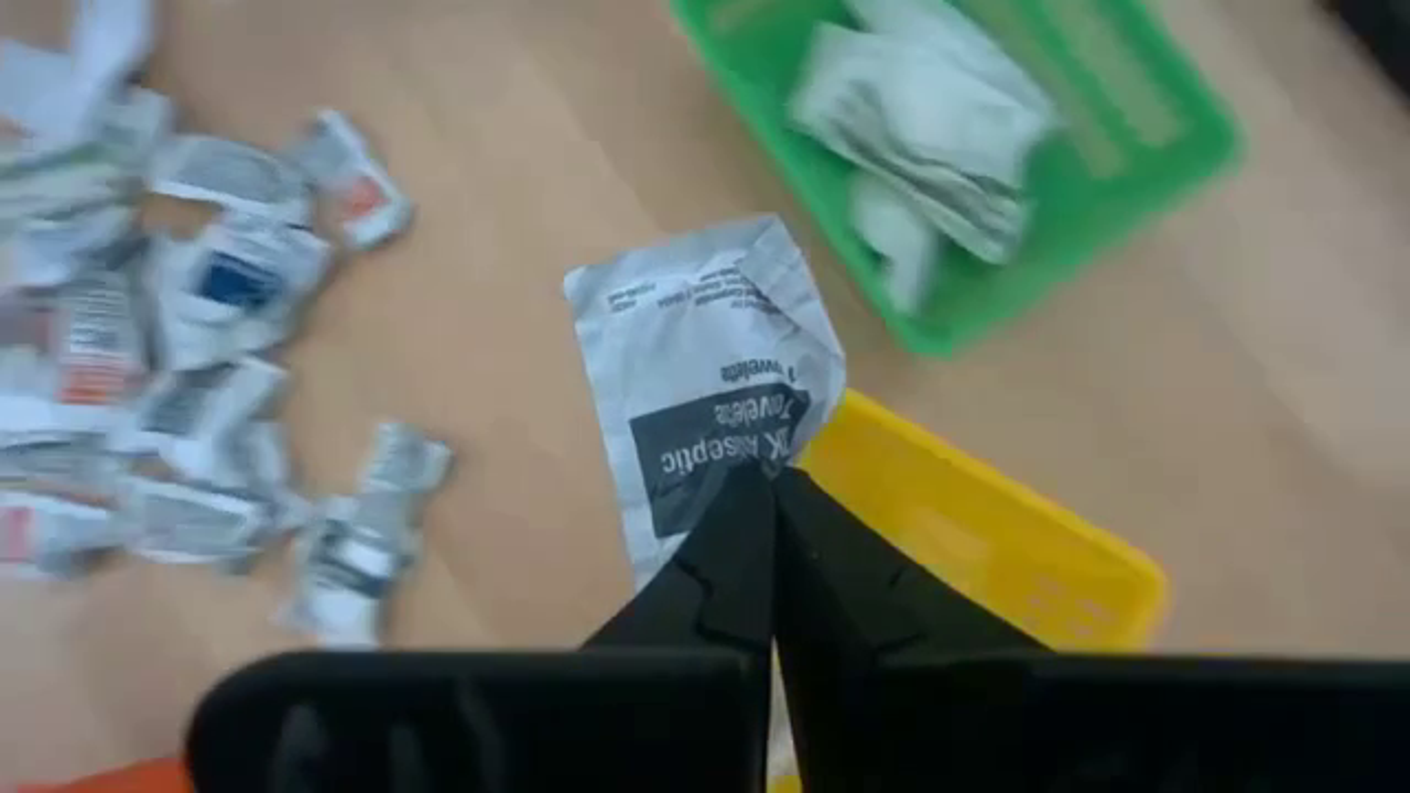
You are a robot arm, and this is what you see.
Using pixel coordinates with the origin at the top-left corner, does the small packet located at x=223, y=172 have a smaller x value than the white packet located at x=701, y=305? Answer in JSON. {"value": "yes"}
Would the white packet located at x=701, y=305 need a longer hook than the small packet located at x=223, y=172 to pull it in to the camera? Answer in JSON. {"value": "no"}
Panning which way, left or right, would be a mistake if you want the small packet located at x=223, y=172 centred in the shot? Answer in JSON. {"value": "right"}
